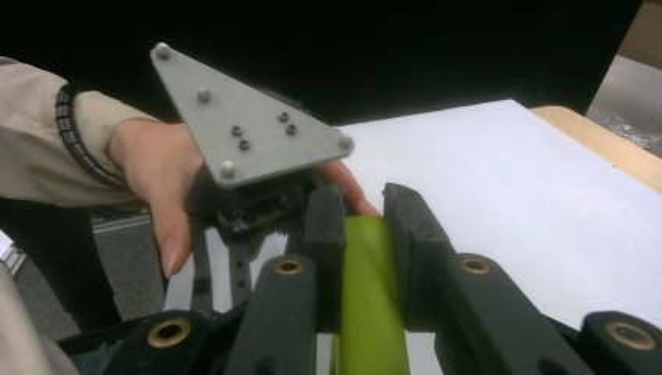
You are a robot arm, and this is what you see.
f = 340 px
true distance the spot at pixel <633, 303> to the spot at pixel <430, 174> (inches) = 8.3
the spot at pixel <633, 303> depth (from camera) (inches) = 10.2
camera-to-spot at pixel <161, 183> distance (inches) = 7.1
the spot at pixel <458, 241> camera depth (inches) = 12.6
